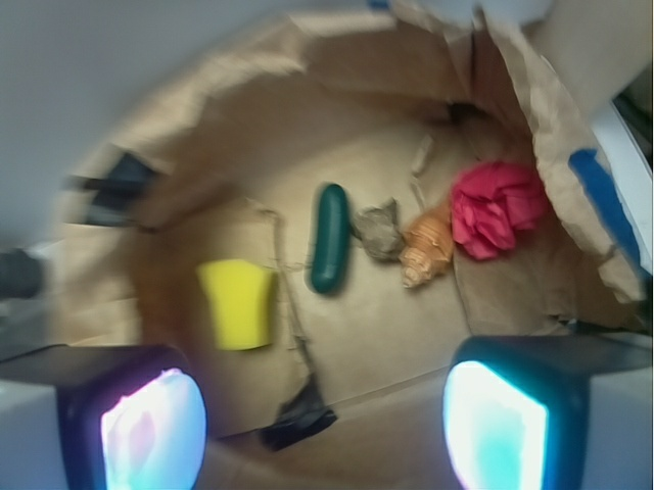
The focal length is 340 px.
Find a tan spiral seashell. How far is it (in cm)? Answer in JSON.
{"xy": [427, 247], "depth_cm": 19.8}
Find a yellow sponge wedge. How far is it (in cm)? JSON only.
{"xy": [238, 302], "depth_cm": 20.1}
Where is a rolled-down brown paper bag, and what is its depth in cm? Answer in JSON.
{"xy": [255, 82], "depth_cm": 18.3}
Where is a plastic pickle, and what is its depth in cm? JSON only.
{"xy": [329, 238], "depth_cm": 21.1}
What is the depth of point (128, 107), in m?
0.204
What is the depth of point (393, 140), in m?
0.240
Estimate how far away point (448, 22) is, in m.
0.145
